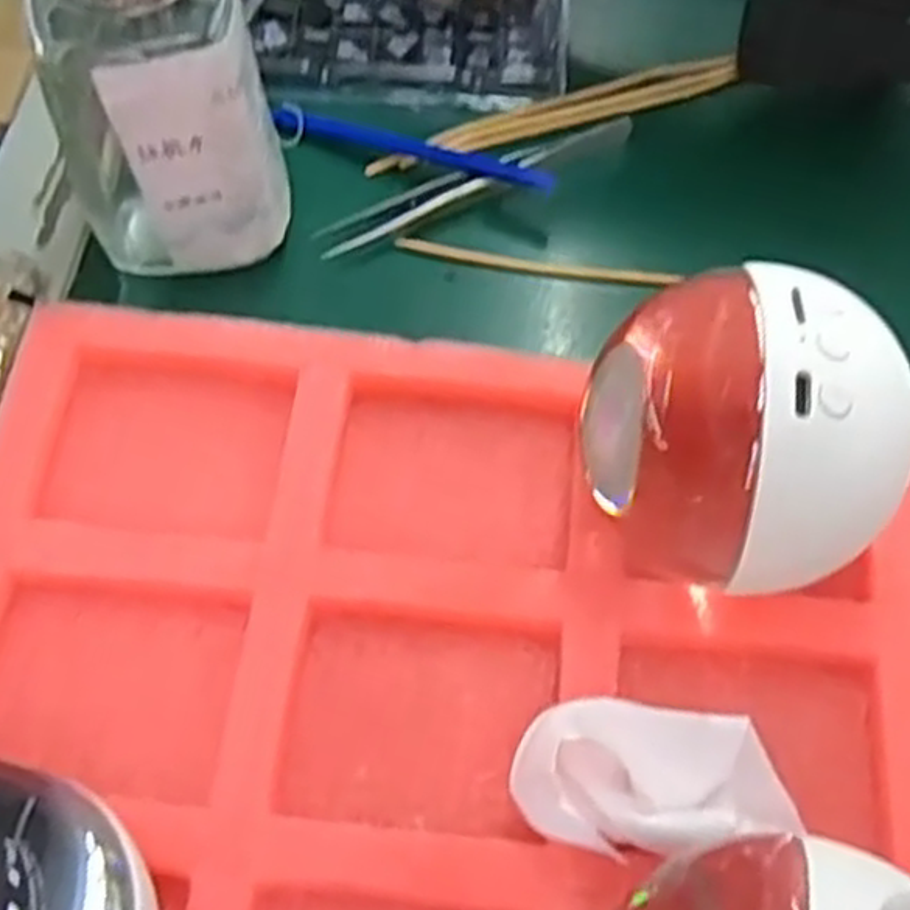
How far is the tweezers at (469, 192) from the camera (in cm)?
35.6
